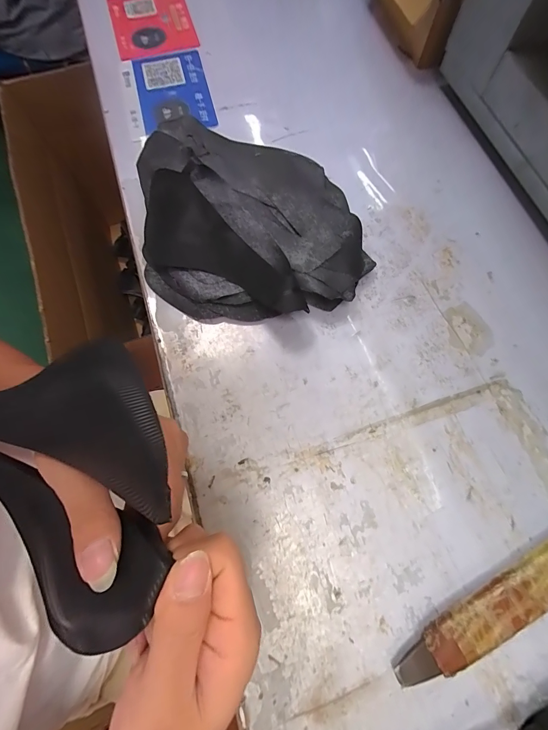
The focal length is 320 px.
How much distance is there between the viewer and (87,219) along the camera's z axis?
4.352 feet

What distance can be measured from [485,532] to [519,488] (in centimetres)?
5.4

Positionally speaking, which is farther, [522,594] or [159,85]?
[159,85]

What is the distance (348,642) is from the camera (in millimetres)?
273

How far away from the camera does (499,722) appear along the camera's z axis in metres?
0.256

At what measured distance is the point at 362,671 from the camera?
0.880ft

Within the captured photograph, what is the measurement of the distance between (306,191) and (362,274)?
0.379 feet

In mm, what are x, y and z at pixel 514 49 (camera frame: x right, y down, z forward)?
(257, -338, 328)

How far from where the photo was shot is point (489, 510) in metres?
0.298

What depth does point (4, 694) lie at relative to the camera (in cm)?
27.5

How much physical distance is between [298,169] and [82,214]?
1278 millimetres

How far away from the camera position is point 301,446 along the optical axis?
32.0cm

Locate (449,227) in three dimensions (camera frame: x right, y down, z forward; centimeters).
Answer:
(21.0, -16.6, 37.8)

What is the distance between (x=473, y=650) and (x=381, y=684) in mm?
78

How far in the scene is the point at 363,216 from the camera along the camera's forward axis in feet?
1.274

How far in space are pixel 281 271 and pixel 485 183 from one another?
30.7cm

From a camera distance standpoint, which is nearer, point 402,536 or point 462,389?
point 402,536

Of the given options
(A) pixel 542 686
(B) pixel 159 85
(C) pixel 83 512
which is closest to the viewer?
(C) pixel 83 512

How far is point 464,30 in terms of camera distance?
37.1 centimetres

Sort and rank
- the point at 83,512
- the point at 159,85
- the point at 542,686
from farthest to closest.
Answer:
the point at 159,85, the point at 542,686, the point at 83,512

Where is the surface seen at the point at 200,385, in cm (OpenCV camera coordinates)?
(-7.5, 2.0, 34.0)

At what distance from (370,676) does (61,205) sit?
1.628m
